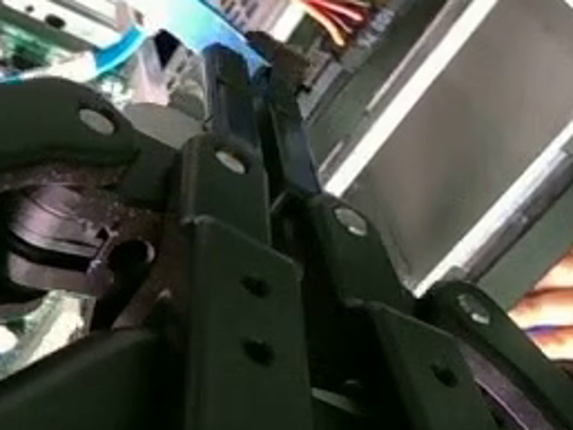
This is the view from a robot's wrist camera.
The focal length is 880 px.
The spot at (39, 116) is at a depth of 4 inches.
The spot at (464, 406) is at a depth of 4 inches.
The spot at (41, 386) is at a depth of 3 inches.
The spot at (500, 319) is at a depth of 5 inches.
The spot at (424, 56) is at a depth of 9 inches.
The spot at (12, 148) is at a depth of 4 inches.
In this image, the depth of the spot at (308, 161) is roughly 6 inches.
